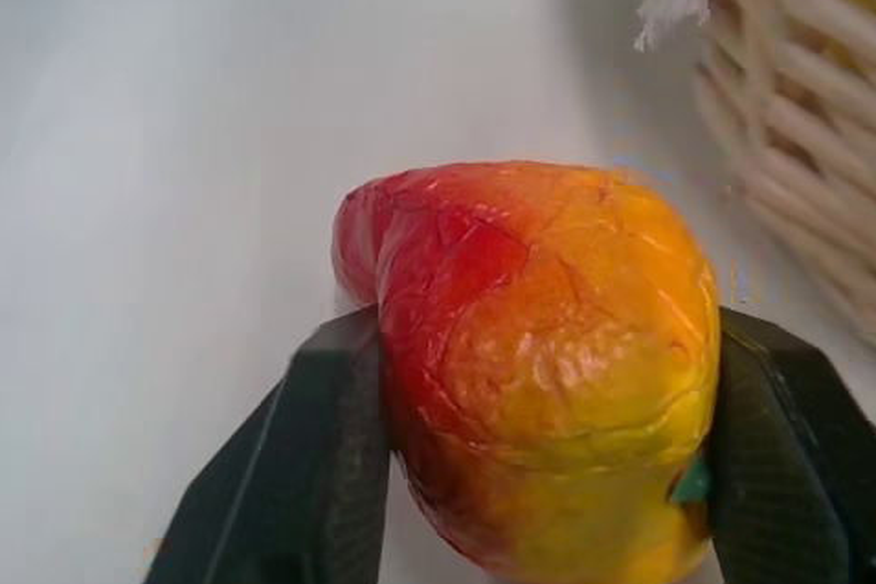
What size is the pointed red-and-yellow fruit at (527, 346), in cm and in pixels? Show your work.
Real size ≈ 5.1 cm
Endpoints: (527, 162), (527, 583)
Apparent size = 583 − 162 = 421 px
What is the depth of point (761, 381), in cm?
7.4
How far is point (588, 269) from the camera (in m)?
0.075
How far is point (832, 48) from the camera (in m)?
0.105
